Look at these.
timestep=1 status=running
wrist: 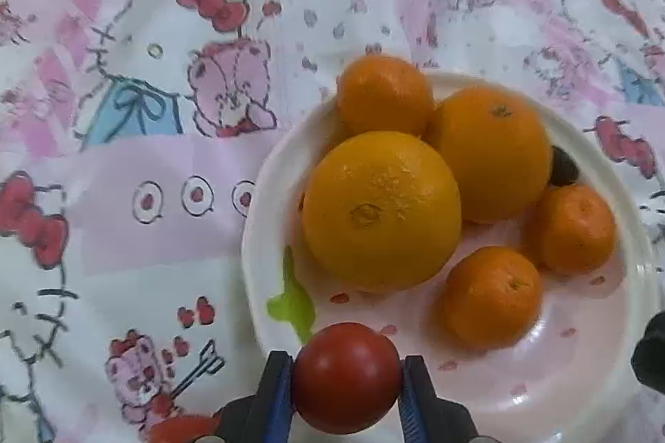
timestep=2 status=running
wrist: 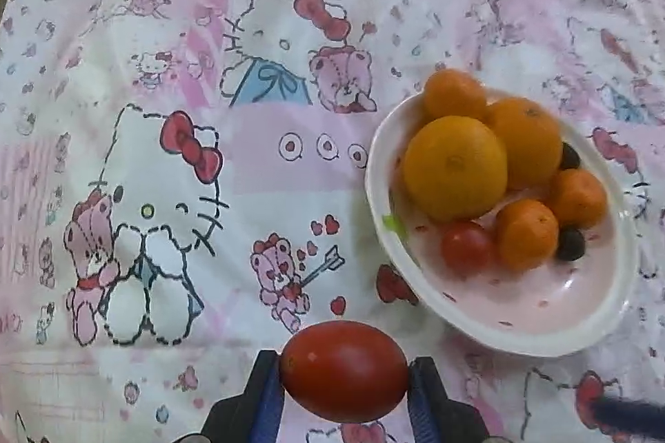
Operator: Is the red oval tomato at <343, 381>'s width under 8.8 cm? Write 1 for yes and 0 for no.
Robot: 1
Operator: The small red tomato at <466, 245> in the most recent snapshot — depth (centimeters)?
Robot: Roughly 23 cm
